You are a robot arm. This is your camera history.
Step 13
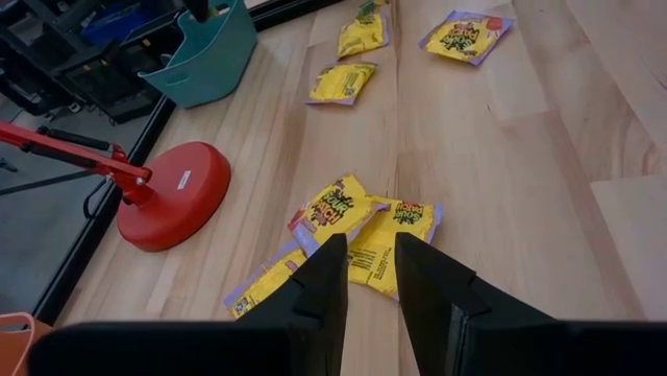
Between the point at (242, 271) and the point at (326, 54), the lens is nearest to the point at (242, 271).
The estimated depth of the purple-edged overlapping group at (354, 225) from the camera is 0.275 m.
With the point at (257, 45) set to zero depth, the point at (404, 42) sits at -0.164 m.
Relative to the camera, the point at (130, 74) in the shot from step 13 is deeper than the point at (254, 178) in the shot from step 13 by 2.112 m.
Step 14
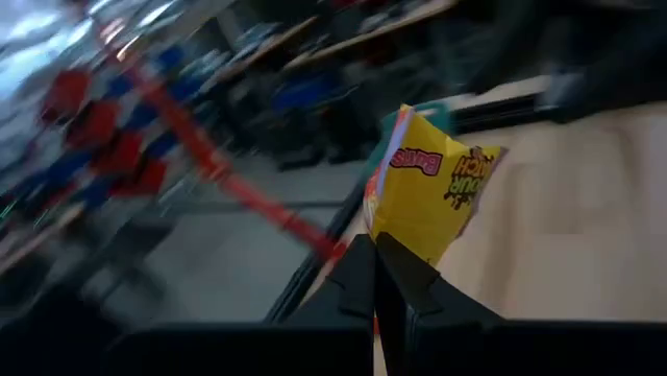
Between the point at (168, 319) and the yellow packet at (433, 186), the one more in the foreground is the yellow packet at (433, 186).
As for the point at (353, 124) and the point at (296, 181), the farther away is the point at (296, 181).
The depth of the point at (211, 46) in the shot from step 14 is 3.702 m.
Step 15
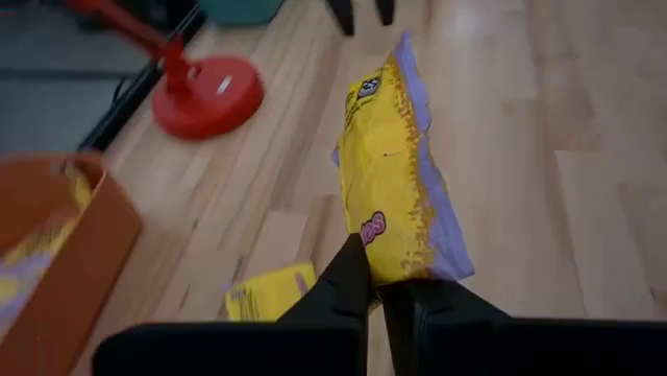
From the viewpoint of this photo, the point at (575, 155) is 0.328 m away.
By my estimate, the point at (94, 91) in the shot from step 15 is 2.065 m from the camera.
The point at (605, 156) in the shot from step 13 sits 0.248 m from the camera.
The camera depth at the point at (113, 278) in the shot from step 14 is 2.550 m.
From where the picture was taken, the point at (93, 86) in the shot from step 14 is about 3.193 m away.
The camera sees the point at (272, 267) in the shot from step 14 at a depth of 2.118 m.
